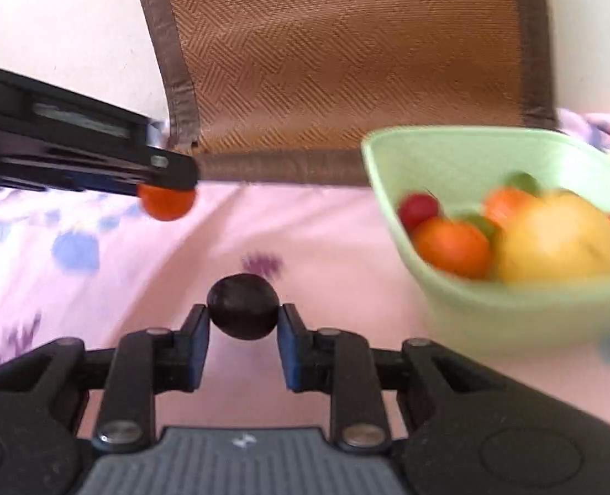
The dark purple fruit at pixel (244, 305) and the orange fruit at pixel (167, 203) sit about 6.8cm from each other.
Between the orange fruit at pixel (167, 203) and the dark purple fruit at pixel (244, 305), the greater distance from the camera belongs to the orange fruit.
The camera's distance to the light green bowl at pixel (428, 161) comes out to 26.7cm.
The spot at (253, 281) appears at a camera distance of 14.4cm.
